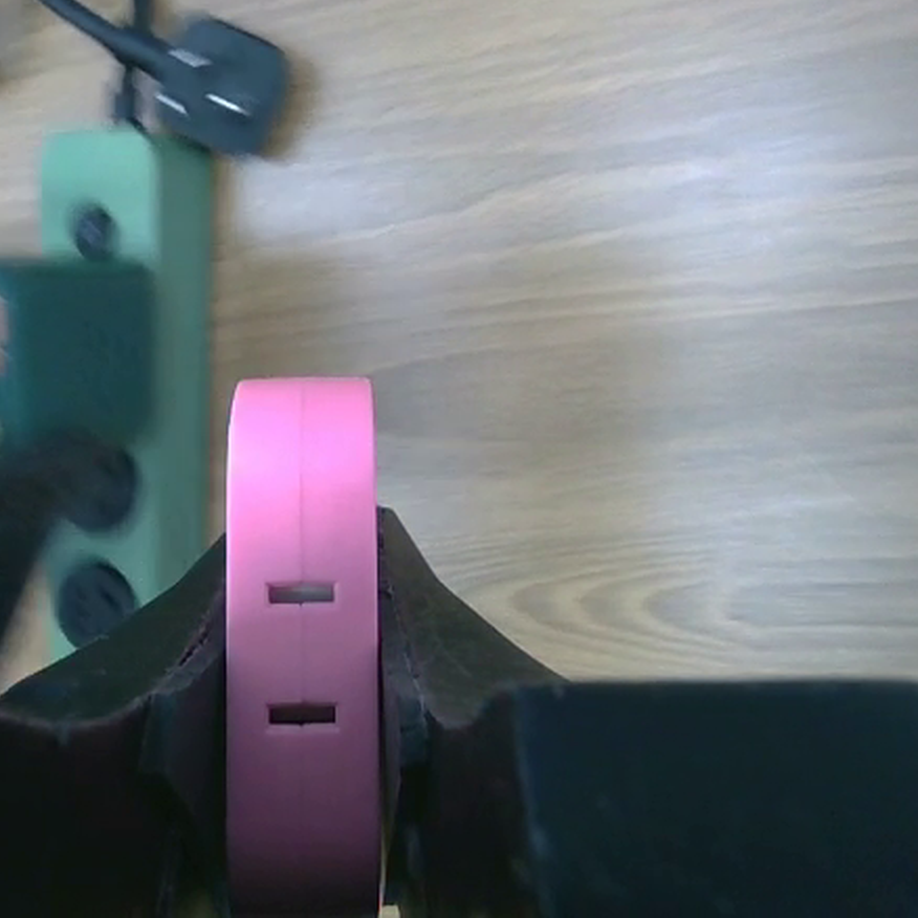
The black plug seen at <225, 78> is roughly 3.8 centimeters across.
The straight-line distance between the black plug seen at <225, 78> and the green power strip seen at <126, 193> is 4.4 centimeters.
The camera sees the green power strip seen at <126, 193> at a depth of 24.6 centimeters.
